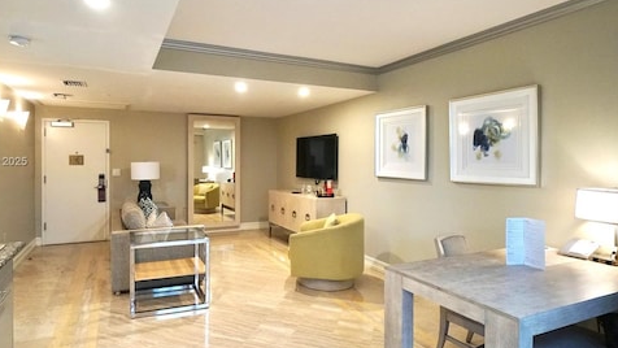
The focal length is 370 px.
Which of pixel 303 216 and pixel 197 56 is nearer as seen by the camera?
pixel 197 56

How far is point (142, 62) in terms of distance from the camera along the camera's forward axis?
10.4 feet

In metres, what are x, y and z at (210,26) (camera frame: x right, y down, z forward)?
(-0.83, -1.24, 3.02)

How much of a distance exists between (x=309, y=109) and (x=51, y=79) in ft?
12.0

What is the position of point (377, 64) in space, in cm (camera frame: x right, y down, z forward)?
(78, -130, 441)

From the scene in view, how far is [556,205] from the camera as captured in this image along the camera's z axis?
297cm

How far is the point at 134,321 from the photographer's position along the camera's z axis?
306 cm

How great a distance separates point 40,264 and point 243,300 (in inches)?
117

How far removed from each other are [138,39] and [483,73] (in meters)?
2.93

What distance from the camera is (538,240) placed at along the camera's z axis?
93.5 inches

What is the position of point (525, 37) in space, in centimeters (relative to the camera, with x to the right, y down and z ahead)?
(172, -111, 312)

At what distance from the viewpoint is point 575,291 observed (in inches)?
78.1

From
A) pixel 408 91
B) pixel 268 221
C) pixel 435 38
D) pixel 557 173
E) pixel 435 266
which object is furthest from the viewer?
pixel 268 221

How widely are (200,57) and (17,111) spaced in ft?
9.09

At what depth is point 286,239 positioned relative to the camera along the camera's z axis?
21.0 feet

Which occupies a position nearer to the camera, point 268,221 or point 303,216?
point 303,216

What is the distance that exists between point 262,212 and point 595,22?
18.8 feet

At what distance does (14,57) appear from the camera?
9.55 feet

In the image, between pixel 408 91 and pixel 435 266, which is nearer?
pixel 435 266

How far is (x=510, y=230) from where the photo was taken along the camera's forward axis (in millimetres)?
2435

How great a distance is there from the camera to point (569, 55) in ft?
9.39

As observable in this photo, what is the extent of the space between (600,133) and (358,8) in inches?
73.8

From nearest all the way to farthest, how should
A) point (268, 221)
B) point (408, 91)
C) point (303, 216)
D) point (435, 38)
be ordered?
point (435, 38) → point (408, 91) → point (303, 216) → point (268, 221)
